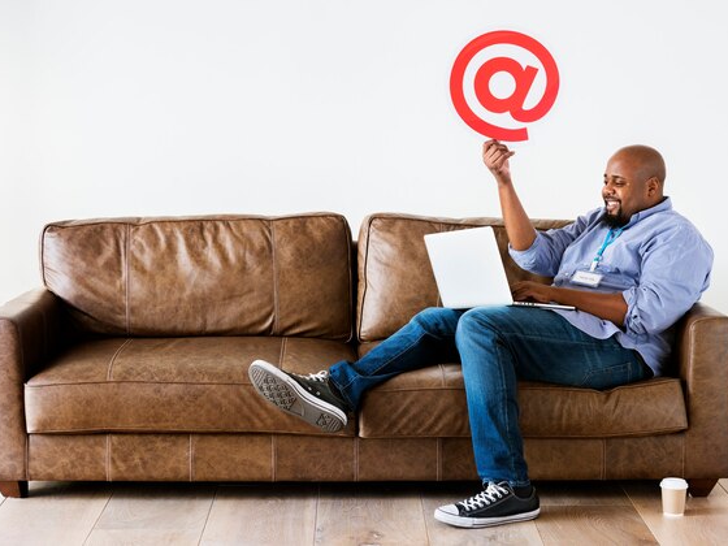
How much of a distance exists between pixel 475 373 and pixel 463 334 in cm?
13

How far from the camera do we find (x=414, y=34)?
3975 mm

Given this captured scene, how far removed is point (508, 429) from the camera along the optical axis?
9.36 ft

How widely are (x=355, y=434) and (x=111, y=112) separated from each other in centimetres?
173

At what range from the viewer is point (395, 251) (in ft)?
11.5

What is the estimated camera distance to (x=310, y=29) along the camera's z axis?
13.0ft

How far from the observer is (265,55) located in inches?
156

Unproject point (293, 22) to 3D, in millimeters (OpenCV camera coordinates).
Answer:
(-267, -941, 3955)

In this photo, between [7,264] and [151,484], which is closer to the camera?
[151,484]

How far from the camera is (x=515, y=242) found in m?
3.35

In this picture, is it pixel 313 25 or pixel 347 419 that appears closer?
pixel 347 419

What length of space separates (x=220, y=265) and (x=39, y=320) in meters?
0.63

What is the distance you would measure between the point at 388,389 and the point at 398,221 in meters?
0.77

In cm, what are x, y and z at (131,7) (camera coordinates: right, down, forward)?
(-87, -100, 394)

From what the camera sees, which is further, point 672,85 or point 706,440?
point 672,85

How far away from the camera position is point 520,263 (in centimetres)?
340

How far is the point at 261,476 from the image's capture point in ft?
9.97

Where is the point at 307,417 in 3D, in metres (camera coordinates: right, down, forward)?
(-0.16, 0.40, 2.91)

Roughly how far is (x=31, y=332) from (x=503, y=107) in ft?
6.38

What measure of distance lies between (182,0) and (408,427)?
1.93 metres

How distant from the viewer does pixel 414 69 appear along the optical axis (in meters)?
3.99
